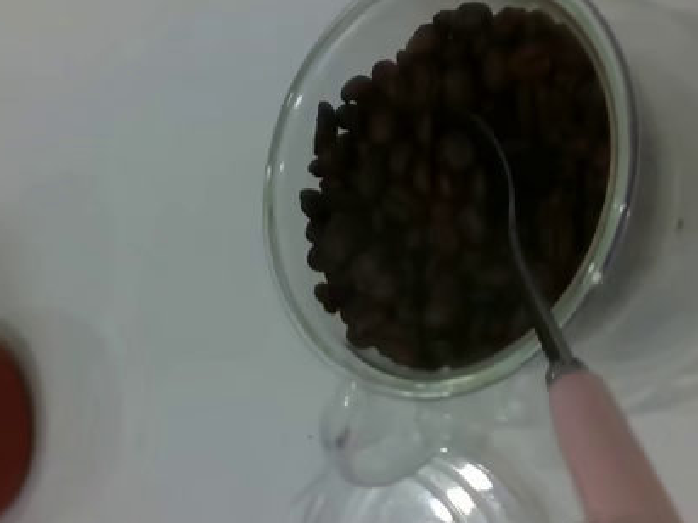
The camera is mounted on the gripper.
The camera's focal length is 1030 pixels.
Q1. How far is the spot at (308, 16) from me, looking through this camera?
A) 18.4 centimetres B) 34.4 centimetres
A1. B) 34.4 centimetres

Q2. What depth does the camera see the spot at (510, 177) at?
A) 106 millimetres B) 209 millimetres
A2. B) 209 millimetres

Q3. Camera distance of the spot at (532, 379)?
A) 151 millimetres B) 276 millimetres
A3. B) 276 millimetres

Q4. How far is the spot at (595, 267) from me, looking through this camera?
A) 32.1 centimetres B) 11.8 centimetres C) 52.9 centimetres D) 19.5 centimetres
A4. D) 19.5 centimetres

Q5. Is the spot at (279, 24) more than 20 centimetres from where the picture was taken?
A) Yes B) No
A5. A) Yes

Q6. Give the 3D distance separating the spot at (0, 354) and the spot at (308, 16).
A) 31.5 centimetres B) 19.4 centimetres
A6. B) 19.4 centimetres

